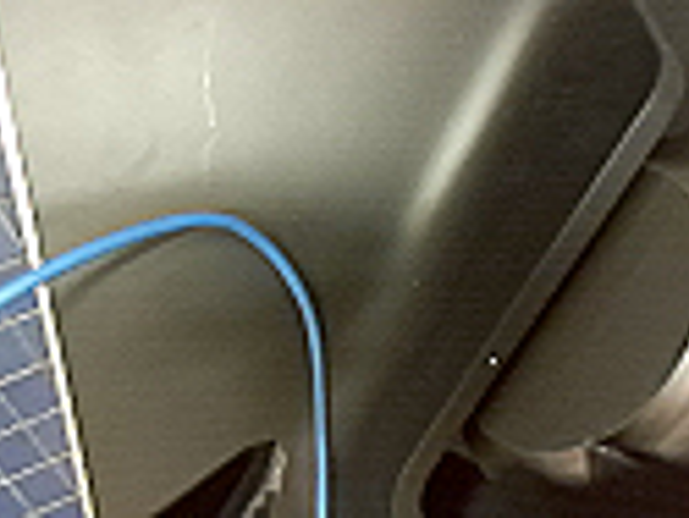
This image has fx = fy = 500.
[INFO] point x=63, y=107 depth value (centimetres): 15
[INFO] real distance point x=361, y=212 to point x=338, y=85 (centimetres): 4
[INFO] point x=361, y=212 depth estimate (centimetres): 17
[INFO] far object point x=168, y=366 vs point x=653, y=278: point x=168, y=366
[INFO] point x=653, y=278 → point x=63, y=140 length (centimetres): 17
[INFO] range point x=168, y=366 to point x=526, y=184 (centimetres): 14
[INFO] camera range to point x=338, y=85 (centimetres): 17
